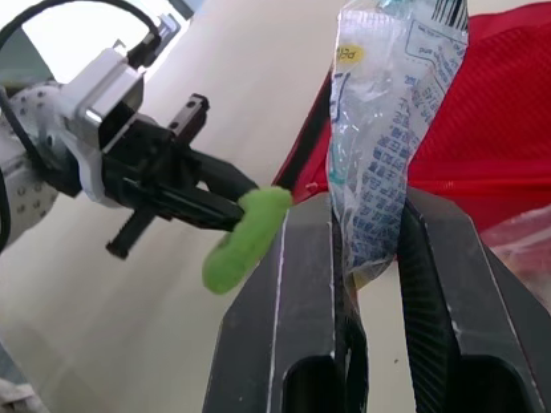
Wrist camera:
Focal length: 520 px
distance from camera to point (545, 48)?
Measured from the camera, point (545, 48) is 26.0 centimeters away.
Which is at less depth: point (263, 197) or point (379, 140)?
In the comparison between point (263, 197) and point (379, 140), the closer to the camera is point (379, 140).
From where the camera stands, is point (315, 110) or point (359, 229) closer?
In the comparison between point (315, 110) and point (359, 229), the closer to the camera is point (359, 229).
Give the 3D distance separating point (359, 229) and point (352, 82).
A string stretched from point (359, 229) to point (352, 82) would measure 2.3 centimeters.
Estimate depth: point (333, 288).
Measured from the camera, point (333, 288) is 6.5 centimeters away.
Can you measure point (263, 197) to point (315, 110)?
Going straight from point (263, 197) to point (315, 110) covers 11.1 centimeters.
